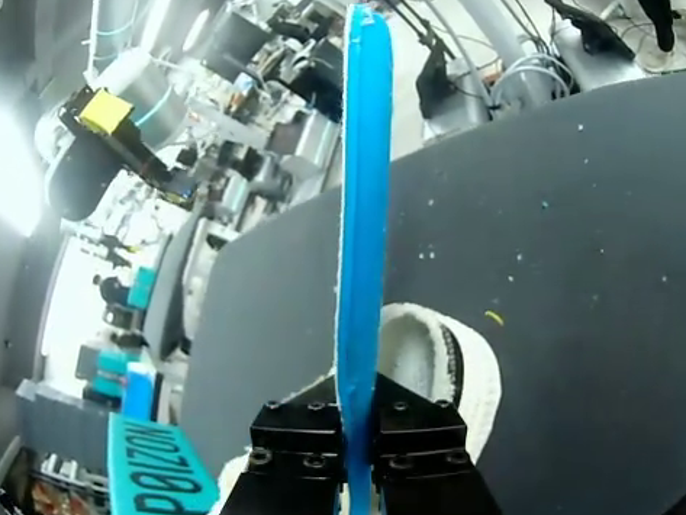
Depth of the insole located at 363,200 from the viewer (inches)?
2.6
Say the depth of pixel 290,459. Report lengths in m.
0.068
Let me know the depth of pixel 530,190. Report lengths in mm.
162
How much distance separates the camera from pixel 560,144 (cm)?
15.2
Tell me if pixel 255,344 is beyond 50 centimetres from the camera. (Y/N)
N
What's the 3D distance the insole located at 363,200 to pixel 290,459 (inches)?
2.7
